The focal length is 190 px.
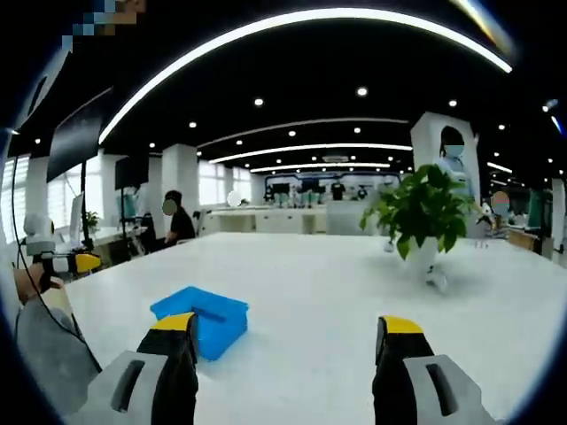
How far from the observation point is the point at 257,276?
0.56m

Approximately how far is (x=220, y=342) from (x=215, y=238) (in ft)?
3.31

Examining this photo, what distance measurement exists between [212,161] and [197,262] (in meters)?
4.96

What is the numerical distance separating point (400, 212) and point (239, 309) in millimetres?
457

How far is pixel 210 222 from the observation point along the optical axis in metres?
2.45

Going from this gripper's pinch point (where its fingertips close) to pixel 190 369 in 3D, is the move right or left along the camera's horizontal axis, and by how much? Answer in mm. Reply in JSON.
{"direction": "left", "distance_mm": 65}

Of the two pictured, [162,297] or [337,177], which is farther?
[337,177]

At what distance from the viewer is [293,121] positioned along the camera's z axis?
3466 millimetres

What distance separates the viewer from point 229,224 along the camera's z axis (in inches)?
145.94

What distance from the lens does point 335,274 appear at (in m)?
0.56

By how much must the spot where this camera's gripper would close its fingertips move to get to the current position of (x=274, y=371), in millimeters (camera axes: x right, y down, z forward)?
(-21, 147, 85)

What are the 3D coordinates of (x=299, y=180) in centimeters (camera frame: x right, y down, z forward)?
(34.9, -129.2, 498.4)

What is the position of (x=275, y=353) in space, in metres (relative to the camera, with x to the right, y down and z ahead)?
(-0.018, 0.203, 0.250)

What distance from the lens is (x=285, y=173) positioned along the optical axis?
5016 mm

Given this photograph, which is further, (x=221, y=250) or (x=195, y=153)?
(x=195, y=153)

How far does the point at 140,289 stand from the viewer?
1.355ft

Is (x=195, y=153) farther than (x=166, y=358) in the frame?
Yes

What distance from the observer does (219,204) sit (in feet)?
16.73

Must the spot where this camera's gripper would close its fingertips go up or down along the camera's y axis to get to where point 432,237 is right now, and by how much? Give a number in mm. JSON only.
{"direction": "up", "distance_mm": 32}

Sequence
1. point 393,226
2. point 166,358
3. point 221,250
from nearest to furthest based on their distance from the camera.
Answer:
point 166,358
point 393,226
point 221,250

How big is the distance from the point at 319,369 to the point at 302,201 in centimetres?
492.8

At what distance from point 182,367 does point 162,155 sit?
523.6cm

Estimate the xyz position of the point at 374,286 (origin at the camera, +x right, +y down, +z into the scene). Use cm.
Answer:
(24.2, 16.3, 45.5)

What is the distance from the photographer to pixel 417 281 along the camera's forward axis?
1.436 ft

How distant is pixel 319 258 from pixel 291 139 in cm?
458.6

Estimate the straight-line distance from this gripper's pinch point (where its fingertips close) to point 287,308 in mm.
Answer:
287

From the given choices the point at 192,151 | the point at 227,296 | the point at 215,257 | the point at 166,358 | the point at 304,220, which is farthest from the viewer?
the point at 192,151
